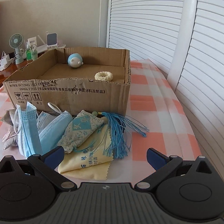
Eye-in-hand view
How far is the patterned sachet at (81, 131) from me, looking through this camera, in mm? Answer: 182
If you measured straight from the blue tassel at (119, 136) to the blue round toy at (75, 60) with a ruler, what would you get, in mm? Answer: 278
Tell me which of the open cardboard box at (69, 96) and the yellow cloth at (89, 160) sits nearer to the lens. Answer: yellow cloth
